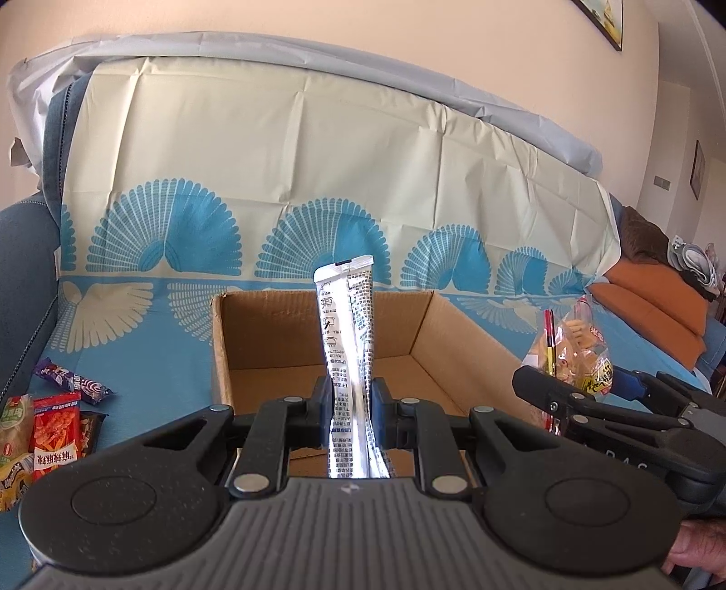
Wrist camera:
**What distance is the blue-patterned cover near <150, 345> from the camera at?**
404 mm.

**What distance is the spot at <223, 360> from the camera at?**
236 mm.

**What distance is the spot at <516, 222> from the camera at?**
818 mm.

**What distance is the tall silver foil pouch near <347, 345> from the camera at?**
133 mm.

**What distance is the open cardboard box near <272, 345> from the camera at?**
377 mm.

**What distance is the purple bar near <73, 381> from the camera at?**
277 mm.

